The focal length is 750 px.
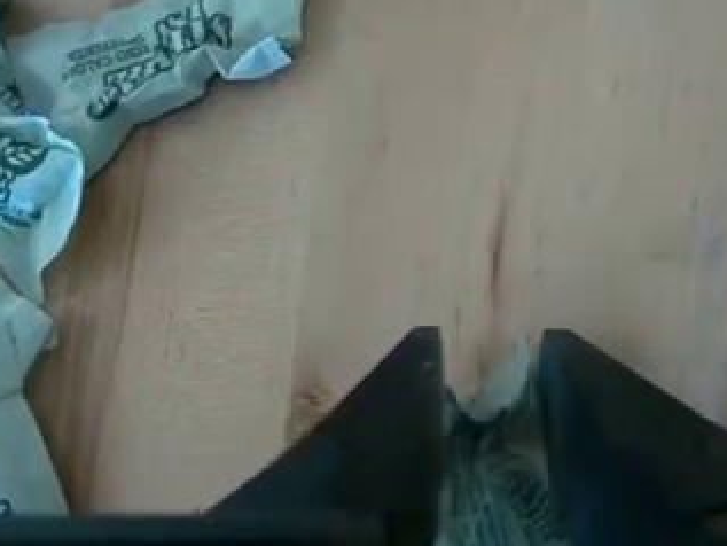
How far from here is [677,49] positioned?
11.3 cm

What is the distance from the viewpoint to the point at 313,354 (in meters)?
0.120

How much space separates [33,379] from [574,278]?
9.2cm

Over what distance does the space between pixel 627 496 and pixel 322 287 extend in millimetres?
65

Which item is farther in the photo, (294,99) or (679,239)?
(294,99)

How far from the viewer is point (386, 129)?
12.4cm

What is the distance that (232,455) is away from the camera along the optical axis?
12.1 centimetres

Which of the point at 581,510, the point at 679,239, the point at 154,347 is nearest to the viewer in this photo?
the point at 581,510

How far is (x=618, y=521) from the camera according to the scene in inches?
2.77

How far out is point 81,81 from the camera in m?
0.136

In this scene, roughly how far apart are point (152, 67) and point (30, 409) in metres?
0.062

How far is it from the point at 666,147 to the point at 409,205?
1.63 inches

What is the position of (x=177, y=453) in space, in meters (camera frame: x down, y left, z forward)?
(0.029, 0.029, 0.123)

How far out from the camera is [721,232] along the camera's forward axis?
0.350 feet

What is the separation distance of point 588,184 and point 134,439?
8.4cm

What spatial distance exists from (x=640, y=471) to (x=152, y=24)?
11.6cm

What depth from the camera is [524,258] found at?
4.49 inches

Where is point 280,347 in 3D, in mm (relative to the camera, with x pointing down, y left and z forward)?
(12, 13, 122)

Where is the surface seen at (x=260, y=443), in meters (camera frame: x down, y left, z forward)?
(0.027, 0.016, 0.120)

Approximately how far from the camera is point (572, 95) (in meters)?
0.117

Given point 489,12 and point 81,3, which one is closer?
point 489,12

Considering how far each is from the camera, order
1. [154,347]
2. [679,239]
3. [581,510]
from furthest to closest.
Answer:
[154,347], [679,239], [581,510]

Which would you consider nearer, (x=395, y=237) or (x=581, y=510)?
(x=581, y=510)
